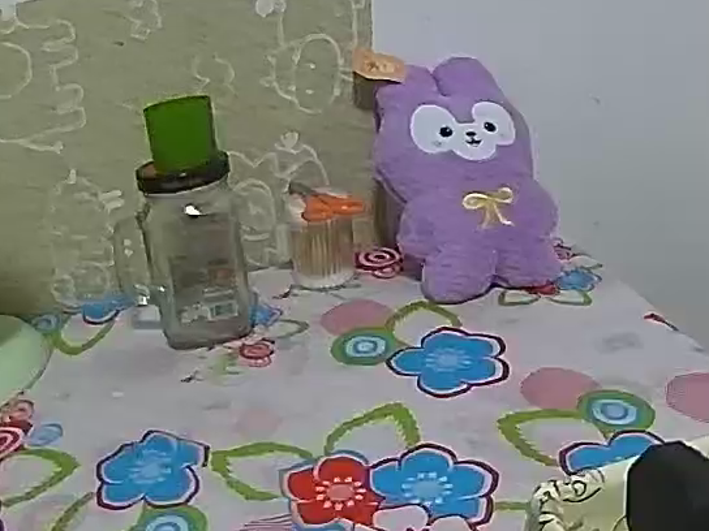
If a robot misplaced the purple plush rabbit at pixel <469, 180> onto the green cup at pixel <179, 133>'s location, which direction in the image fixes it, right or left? right
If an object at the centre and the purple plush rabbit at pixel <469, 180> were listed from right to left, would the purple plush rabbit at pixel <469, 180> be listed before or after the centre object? before
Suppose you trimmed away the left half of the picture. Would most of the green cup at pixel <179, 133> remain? no
